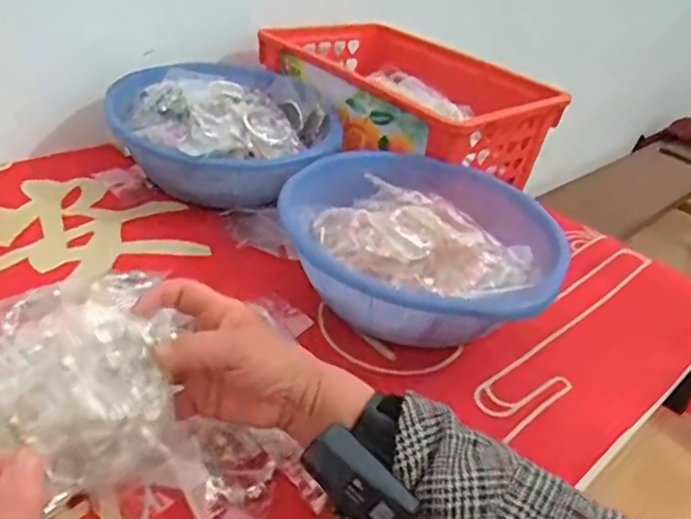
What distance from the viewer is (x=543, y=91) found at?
0.77m

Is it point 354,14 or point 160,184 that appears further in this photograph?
point 354,14

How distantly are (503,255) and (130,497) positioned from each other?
355mm

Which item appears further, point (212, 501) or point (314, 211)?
point (314, 211)

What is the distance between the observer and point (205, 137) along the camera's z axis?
0.61 meters

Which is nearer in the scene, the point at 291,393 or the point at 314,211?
the point at 291,393

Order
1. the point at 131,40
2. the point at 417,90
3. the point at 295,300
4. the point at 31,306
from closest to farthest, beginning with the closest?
the point at 31,306, the point at 295,300, the point at 417,90, the point at 131,40

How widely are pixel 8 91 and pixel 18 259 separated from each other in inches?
14.59

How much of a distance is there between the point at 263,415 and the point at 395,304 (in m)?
0.13

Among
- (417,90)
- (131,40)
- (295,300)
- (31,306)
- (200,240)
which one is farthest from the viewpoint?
(131,40)

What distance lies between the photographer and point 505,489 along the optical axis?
1.148 feet

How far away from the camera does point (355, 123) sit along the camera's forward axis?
73.1 cm

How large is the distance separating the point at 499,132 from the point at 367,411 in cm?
46.5

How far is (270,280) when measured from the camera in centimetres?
59.1

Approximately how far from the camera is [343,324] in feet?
1.77

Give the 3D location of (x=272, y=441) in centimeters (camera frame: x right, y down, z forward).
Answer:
(-5.2, 13.1, 42.8)

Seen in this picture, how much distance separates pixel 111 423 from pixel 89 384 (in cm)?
3.7

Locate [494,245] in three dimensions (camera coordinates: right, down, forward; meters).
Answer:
(0.134, -0.012, 0.535)

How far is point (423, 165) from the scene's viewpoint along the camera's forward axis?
652 mm

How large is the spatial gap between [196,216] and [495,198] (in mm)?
322

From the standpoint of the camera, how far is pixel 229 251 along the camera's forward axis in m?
0.62

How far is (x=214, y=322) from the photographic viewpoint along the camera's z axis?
15.10 inches

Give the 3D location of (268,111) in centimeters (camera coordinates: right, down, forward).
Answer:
(-8.8, -17.1, 68.7)
